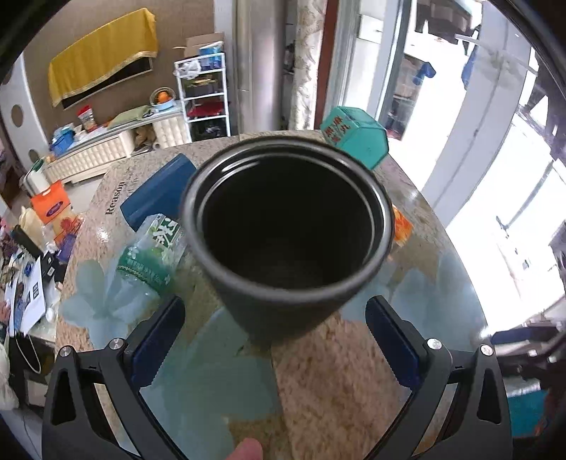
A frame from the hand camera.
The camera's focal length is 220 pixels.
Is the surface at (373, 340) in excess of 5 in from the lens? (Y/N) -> Y
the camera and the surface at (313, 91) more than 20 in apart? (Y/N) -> Y
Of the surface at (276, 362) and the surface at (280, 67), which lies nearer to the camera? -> The surface at (276, 362)
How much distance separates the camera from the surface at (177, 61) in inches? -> About 44.4 in
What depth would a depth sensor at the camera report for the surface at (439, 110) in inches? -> About 49.8 in
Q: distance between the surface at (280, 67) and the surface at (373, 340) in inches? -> About 63.1 in
